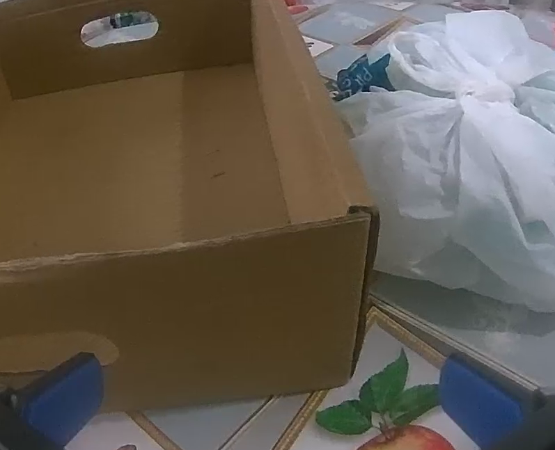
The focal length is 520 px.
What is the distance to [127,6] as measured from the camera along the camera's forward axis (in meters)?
0.46

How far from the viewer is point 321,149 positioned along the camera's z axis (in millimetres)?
220

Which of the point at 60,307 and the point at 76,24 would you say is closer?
the point at 60,307

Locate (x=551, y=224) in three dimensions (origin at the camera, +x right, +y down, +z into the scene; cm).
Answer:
(14.6, -0.1, 25.0)

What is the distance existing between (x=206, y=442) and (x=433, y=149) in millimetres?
191

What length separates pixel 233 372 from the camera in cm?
22.4

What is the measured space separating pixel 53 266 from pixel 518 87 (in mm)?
269

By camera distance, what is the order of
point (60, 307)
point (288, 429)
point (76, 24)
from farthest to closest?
point (76, 24) > point (288, 429) > point (60, 307)

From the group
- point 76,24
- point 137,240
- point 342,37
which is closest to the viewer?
point 137,240

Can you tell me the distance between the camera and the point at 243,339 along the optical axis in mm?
209

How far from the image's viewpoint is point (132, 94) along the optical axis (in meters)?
0.48

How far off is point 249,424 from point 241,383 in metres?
0.02

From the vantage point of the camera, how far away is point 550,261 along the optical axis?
0.26 metres

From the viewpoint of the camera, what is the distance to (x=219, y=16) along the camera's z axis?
479mm

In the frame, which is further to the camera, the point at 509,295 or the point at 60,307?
the point at 509,295

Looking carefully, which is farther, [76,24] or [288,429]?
[76,24]

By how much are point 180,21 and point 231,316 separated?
14.72 inches

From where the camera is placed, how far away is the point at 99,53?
486mm

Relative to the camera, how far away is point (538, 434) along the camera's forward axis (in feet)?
0.25

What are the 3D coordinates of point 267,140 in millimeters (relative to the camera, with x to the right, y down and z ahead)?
(-8, -68, 410)

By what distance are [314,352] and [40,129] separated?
355 mm

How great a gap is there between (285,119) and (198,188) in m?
0.09

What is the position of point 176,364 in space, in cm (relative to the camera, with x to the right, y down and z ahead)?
(-4.3, 6.0, 21.4)
